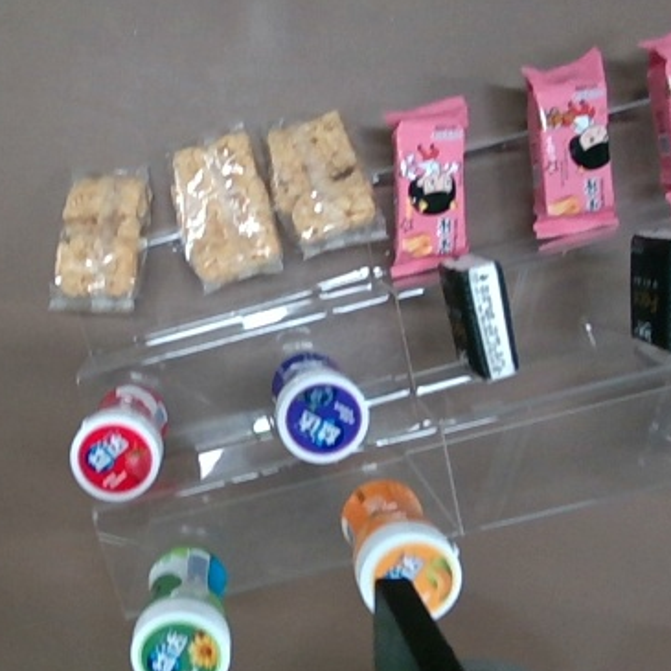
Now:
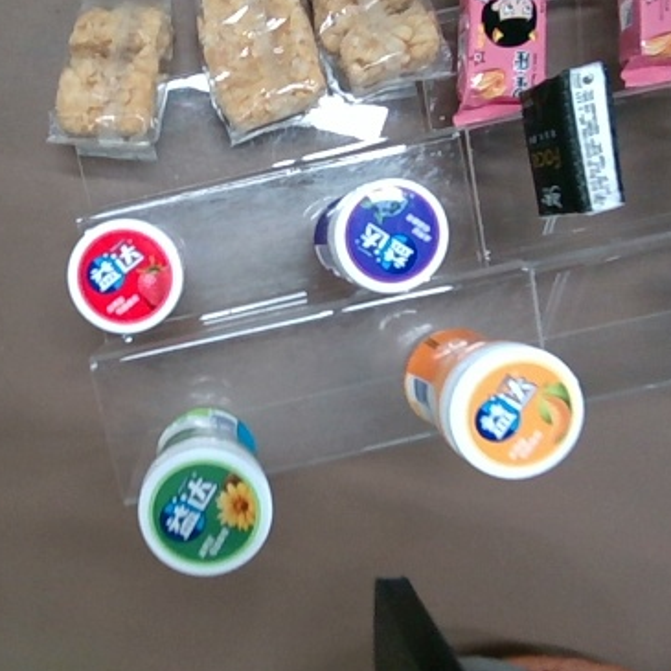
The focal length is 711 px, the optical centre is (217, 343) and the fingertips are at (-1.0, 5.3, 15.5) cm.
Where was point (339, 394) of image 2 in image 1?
[291, 528]
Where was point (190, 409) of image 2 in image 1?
[173, 547]
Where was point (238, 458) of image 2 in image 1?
[202, 617]
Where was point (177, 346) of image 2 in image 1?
[159, 506]
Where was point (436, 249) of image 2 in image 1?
[359, 429]
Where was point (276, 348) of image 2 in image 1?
[239, 499]
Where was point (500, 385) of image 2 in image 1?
[397, 560]
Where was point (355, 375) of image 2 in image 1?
[303, 514]
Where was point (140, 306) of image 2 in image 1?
[128, 480]
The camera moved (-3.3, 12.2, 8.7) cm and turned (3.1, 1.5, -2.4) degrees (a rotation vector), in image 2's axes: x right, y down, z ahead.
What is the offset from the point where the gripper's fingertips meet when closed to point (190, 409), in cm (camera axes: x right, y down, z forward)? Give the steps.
Match in image 1: (173, 547)
Lens distortion: small
Without the rotation = (173, 547) rotated by (-3.1, -1.5, 2.4) degrees = (144, 587)
Disparity in y = 587 - 409 = 178 px
Pixels from centre = 587 - 343 = 244 px
Depth = (focal length * move down - pixels from centre * move ahead) / disparity = (711 * 12.2 - 244 * 8.7) / 178 = (8674.2 - 2122.8) / 178 = 6551.4 / 178 = 36.8 cm
Right of the camera = (x - centre x) * depth / focal length = (190 - 217) * 36.8 / 711 = -1.4 cm
Down from the camera = (y - centre y) * depth / focal length = (409 - 343) * 36.8 / 711 = 3.4 cm
From the fingertips = (right, down, depth) - fingertips = (-1.4, 3.4, 36.8) - (-1.0, 5.3, 15.5) = (-0.4, -1.9, 21.3) cm
Between the fingers? no
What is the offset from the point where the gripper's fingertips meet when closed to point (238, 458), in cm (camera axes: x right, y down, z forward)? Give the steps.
Match in image 1: (202, 617)
Lens distortion: small
Without the rotation = (202, 617) rotated by (-3.1, -1.5, 2.4) degrees = (170, 661)
Disparity in y = 661 - 458 = 203 px
Pixels from centre = 661 - 343 = 318 px
Depth = (focal length * move down - pixels from centre * move ahead) / disparity = (711 * 12.2 - 318 * 8.7) / 203 = (8674.2 - 2766.6) / 203 = 5907.6 / 203 = 29.1 cm
Right of the camera = (x - centre x) * depth / focal length = (238 - 217) * 29.1 / 711 = 0.9 cm
Down from the camera = (y - centre y) * depth / focal length = (458 - 343) * 29.1 / 711 = 4.7 cm
From the fingertips = (right, down, depth) - fingertips = (0.9, 4.7, 29.1) - (-1.0, 5.3, 15.5) = (1.9, -0.6, 13.6) cm
Between the fingers? no
